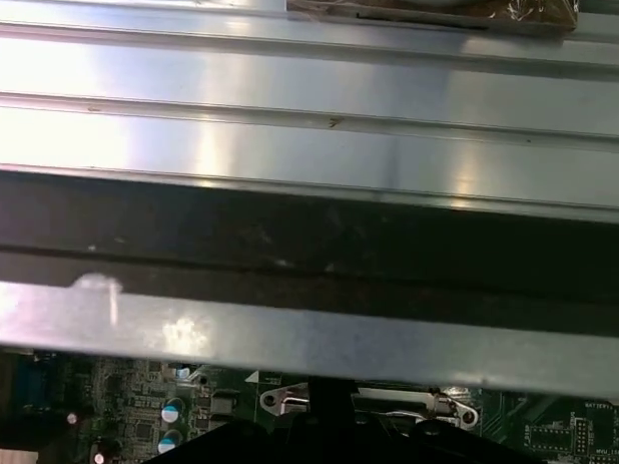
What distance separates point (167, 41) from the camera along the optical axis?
0.22 meters

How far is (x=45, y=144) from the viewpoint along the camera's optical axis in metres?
0.21

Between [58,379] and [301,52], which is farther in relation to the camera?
[301,52]

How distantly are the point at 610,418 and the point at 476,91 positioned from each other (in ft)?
0.59

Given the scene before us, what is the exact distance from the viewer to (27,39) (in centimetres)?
21.4

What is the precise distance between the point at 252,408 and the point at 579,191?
21.0 centimetres

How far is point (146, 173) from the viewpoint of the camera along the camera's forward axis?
21.4 centimetres

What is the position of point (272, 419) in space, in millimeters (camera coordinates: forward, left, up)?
(187, 17, -90)

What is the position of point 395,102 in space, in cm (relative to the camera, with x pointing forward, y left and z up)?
(22.5, -4.8, 7.3)

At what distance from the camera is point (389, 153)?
225 mm

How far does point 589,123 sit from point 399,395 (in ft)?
0.60

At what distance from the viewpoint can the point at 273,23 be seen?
0.23 m

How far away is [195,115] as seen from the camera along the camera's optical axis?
0.727 feet

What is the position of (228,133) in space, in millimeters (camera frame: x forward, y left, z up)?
(223, 45, 55)

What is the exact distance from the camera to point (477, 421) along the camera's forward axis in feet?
0.62

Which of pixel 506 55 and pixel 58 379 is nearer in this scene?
pixel 58 379

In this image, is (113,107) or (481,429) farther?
(113,107)

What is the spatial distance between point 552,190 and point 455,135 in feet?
0.20

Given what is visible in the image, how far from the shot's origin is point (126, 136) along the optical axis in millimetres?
217

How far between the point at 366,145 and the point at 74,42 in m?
0.17

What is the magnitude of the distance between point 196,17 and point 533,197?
21.4 centimetres
